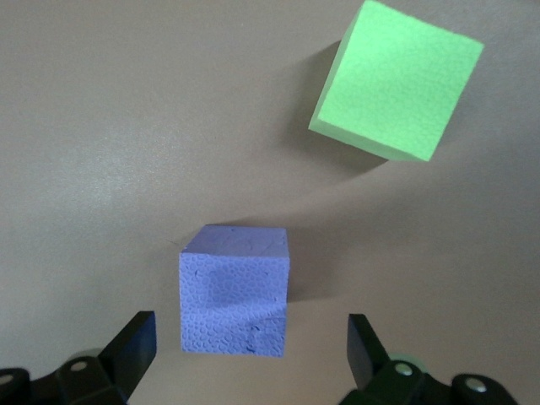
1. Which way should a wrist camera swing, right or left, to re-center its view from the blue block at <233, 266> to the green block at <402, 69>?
right
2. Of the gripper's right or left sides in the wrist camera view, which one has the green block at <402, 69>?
right
